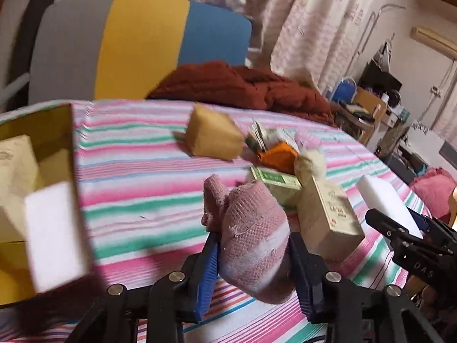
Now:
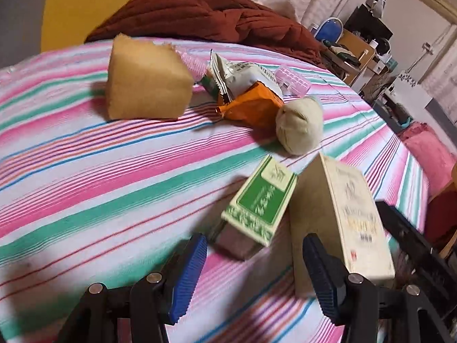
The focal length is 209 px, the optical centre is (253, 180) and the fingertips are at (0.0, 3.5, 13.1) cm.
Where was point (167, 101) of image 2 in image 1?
[228, 149]
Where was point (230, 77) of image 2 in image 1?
[265, 137]
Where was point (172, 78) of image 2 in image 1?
[231, 135]
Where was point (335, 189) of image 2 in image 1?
[321, 193]
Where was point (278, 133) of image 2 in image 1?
[296, 173]
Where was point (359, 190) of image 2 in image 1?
[337, 194]
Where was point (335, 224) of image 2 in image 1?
[322, 210]
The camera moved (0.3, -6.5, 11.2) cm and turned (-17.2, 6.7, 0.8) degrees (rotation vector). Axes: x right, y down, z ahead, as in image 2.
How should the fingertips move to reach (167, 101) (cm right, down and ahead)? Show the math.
In image 1: (228, 149)
Lens distortion: too large to triangulate
Estimated depth ≈ 16.4 cm
Right of the camera ≈ -7.6 cm
Down from the camera ≈ -6.9 cm
From the fingertips = (right, down, depth) - fingertips = (-7.6, -6.9, 16.4) - (0.0, 3.5, 13.1) = (-7.6, -10.4, 3.3) cm
If I closed now, would that point be between the fingertips? no
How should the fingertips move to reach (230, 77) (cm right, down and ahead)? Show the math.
In image 1: (265, 137)
Lens distortion: too large to triangulate
Estimated depth ≈ 18.1 cm
Right of the camera ≈ -2.3 cm
Down from the camera ≈ -9.8 cm
From the fingertips = (right, down, depth) - fingertips = (-2.3, -9.8, 18.1) - (0.0, 3.5, 13.1) = (-2.3, -13.3, 5.0) cm
If I closed now, would that point be between the fingertips? no
